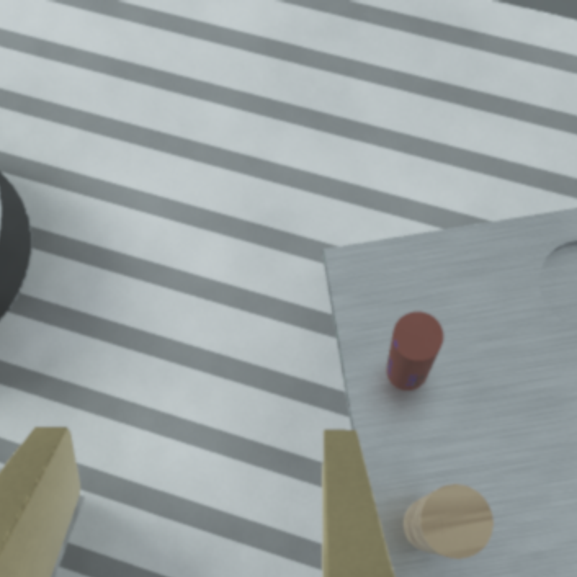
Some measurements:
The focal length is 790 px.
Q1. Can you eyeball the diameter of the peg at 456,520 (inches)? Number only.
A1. 0.7

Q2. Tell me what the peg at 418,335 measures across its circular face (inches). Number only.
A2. 0.5

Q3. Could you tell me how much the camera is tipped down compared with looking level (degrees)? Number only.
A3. 72

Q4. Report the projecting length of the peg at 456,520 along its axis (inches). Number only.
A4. 2.6

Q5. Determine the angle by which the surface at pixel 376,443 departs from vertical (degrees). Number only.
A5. 90

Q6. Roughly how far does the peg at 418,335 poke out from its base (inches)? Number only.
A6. 1.8

